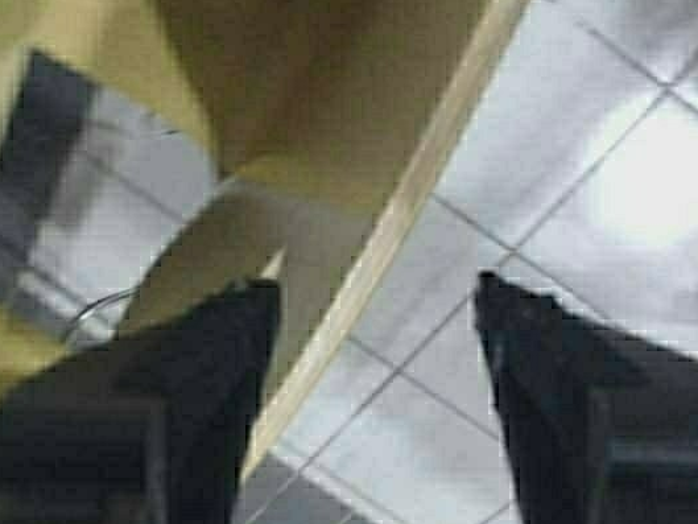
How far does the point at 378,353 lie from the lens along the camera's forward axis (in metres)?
1.195

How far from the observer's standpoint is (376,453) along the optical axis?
1.310 m

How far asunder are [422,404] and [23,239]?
63.0cm

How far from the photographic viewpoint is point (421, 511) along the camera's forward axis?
1353 mm

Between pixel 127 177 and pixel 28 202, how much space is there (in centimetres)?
18.0

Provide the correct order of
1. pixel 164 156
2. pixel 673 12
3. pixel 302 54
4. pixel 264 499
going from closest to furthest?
pixel 302 54, pixel 673 12, pixel 164 156, pixel 264 499

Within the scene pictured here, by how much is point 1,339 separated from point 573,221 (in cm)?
62.0

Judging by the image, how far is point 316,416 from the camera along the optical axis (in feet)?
4.270

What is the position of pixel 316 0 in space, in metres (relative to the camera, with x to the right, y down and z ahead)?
(-0.020, -0.156, 0.509)

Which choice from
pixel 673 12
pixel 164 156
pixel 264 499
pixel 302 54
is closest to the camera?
pixel 302 54

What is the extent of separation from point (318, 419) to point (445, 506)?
0.243 m

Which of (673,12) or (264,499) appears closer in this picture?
(673,12)

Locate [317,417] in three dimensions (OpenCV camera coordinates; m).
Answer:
(-0.048, 0.236, 1.303)

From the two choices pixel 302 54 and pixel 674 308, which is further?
pixel 674 308

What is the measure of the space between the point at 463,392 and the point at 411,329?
125 millimetres

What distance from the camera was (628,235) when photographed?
38.50 inches

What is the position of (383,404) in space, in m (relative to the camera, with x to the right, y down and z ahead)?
(0.050, 0.208, 1.248)

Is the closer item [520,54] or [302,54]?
[302,54]

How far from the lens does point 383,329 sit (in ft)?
3.835

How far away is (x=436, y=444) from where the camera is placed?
1262 mm

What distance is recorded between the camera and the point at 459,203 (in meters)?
1.023

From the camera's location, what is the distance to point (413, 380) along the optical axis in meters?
1.206

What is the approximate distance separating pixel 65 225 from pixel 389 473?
23.87 inches
